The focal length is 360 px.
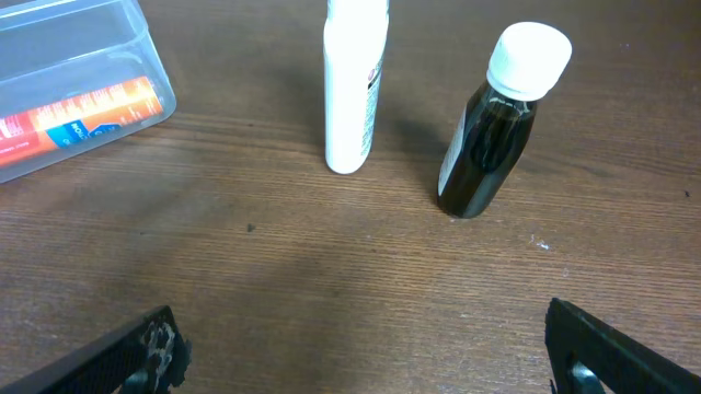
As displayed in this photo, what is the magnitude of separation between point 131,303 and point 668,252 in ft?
1.063

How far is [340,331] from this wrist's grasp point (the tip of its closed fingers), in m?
0.103

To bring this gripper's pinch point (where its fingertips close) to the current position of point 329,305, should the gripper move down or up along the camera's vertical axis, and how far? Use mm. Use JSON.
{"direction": "down", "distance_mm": 27}

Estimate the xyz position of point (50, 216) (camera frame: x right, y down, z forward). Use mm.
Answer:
(-189, 13, 224)

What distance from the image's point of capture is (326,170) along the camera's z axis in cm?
25.1

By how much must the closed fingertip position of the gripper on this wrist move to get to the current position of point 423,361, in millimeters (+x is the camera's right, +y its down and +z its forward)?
(39, 51, 88)

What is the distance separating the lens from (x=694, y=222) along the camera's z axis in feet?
0.772

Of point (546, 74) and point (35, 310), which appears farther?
point (35, 310)

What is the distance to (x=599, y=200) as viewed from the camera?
24.3cm

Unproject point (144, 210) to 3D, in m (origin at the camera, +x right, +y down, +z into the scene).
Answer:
(-0.132, 0.010, 0.229)

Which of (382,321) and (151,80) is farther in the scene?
(151,80)

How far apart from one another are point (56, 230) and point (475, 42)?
0.374 m

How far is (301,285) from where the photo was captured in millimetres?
204

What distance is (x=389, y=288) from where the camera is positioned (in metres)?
0.204

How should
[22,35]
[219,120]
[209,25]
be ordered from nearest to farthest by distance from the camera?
[22,35], [219,120], [209,25]

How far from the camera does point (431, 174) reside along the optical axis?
252 mm

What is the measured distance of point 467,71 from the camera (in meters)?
0.319

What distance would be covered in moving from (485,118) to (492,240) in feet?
0.282

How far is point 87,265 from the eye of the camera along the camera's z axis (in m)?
0.206

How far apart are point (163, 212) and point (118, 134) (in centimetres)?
8.0

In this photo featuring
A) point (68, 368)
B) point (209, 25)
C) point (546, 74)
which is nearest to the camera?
point (68, 368)

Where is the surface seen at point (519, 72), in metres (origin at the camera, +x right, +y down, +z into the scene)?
(0.074, -0.053, 0.152)

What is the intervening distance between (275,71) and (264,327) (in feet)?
0.714

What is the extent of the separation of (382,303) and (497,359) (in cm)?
6.5

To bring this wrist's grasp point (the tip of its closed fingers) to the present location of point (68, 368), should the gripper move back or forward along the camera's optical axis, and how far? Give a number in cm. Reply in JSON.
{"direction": "back", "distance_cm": 3.2}

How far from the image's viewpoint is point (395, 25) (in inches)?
14.11

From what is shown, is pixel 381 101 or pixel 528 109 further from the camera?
pixel 381 101
